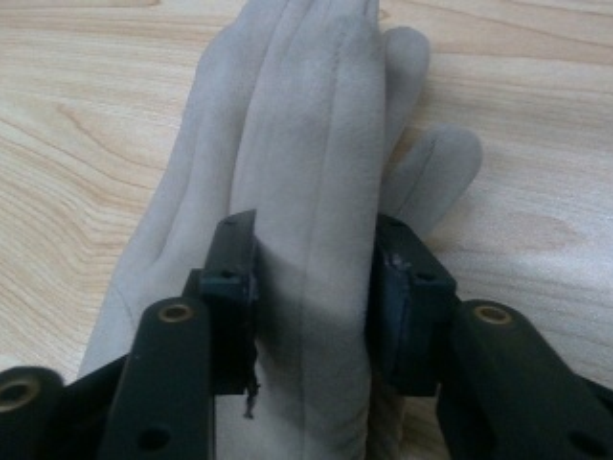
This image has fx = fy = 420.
Taking depth into account, the surface at (393, 353) and the surface at (531, 334) are 22 mm apart.
In camera coordinates, the surface at (326, 152) has a depth of 85 mm.
The surface at (326, 422) has a depth from the camera of 83 mm.
Between the surface at (326, 422) and the surface at (108, 196), the distance is 113 mm.
The direct distance between the surface at (504, 217) and the surface at (326, 152) works out to 59 mm.
The distance from the camera to the surface at (108, 196) is 148 mm.
